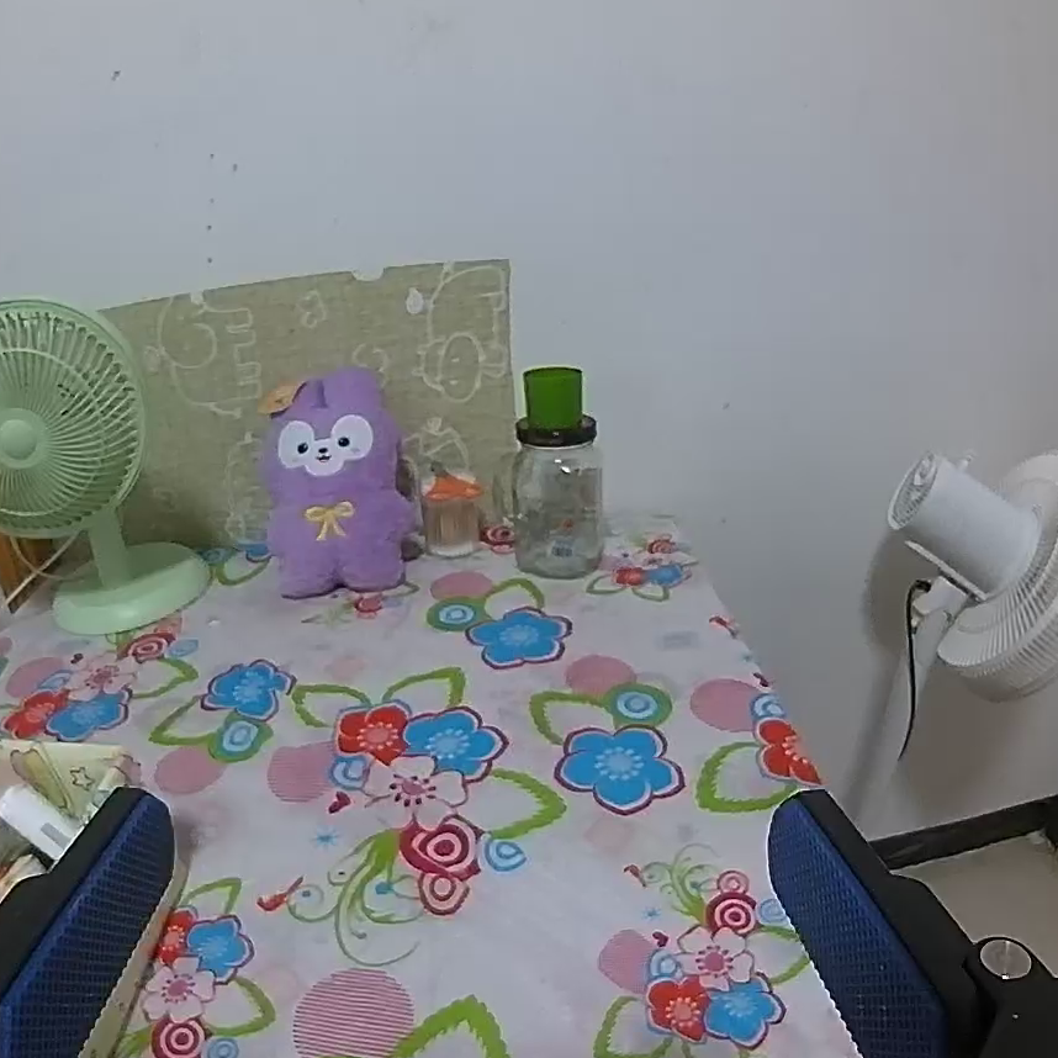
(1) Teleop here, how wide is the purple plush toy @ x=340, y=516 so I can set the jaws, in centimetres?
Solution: 12.1
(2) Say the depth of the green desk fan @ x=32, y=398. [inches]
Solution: 21.0
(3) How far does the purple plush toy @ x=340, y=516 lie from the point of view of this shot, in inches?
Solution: 27.0
